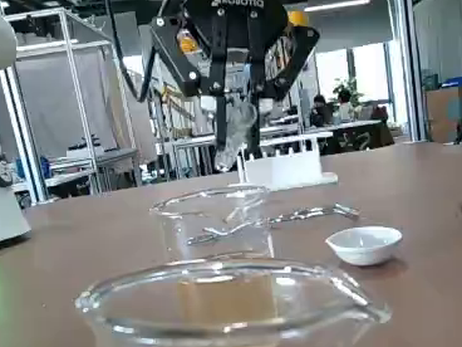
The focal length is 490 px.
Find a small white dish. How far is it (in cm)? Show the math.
Position in the image: (368, 245)
Endpoints: (329, 246), (396, 246)
Apparent size = 396 - 329 = 67 px
Physical size ≈ 5.8 cm
Distance = focal length · physical size / apparent size = 490 · 5.8 / 67 = 42.4 cm
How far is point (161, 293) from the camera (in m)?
0.163
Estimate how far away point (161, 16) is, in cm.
36.2
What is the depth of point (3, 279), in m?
0.598
